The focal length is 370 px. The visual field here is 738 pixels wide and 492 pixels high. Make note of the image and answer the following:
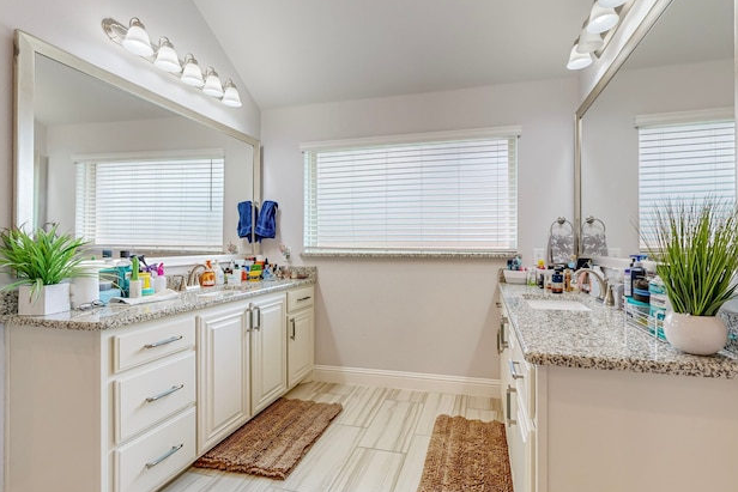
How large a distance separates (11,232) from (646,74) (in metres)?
2.80

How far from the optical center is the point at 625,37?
6.08ft

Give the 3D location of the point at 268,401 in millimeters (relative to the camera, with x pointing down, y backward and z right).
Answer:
(1043, -2493, -670)

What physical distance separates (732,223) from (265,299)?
2263 millimetres

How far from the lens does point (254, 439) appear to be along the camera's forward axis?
7.05 ft

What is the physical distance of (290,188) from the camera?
3.23 m

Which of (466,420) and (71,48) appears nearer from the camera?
(71,48)

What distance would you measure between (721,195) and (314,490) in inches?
78.4

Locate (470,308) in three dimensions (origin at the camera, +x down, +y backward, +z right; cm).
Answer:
(47, -282, 77)

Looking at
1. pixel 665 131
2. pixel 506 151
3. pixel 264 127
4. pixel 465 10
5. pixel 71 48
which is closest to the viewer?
pixel 665 131

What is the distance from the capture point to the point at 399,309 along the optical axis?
2974 mm

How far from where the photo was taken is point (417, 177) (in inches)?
117

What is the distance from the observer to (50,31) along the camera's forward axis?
1695mm

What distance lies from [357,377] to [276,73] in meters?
2.54

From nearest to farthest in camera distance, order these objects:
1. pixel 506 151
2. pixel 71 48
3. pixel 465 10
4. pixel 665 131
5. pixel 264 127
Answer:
pixel 665 131 → pixel 71 48 → pixel 465 10 → pixel 506 151 → pixel 264 127

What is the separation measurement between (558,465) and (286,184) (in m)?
2.78

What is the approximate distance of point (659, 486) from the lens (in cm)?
97

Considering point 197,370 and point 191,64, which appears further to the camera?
point 191,64

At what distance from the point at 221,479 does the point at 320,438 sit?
22.8 inches

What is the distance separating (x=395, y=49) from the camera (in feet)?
8.55

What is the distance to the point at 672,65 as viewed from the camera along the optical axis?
4.70ft

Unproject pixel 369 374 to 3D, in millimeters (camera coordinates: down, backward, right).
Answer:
(1046, -3034, 5)

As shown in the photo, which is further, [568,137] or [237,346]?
[568,137]
